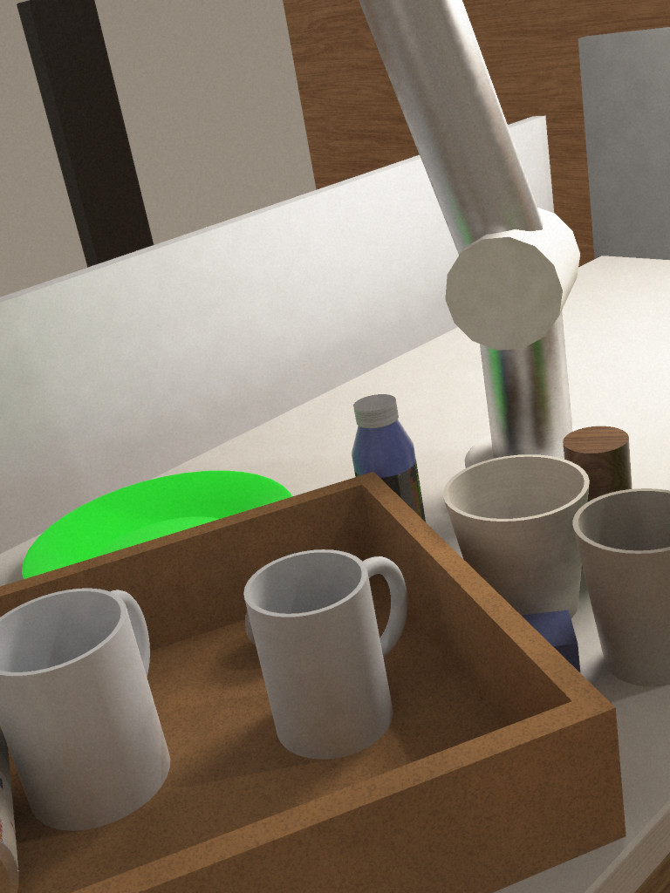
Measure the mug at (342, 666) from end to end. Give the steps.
Actual size ≈ 11.2 cm
Endpoints: (315, 550), (362, 749)
Apparent size = √((362 - 315)² + (749 - 550)²) = 204 px
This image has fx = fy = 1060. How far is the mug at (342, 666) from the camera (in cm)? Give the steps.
Depth = focal length · actual size / apparent size = 1060 · 11.2 / 204 = 58.2 cm
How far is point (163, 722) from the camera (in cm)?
63.3
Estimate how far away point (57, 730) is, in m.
0.534
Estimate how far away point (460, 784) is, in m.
0.452
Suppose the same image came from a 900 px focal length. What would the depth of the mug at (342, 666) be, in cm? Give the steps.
Depth = focal length · actual size / apparent size = 900 · 11.2 / 204 = 49.4 cm
